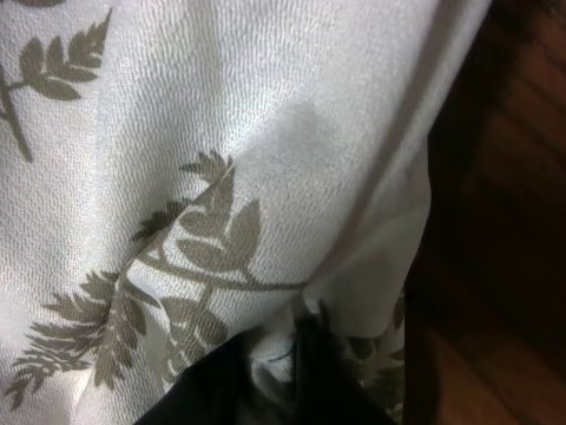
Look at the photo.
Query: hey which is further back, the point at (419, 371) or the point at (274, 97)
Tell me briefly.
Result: That would be the point at (419, 371).
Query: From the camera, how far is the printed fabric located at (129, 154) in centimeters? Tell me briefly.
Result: The depth is 8.3 cm.
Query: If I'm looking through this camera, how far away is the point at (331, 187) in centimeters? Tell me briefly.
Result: About 7.5 cm from the camera.
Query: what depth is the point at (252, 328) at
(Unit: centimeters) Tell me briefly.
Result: The depth is 8.1 cm.
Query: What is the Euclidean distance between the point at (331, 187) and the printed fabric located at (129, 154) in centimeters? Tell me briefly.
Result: Looks like 4.5 cm.
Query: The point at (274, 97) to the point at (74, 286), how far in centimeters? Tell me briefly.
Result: Looks like 6.8 cm.
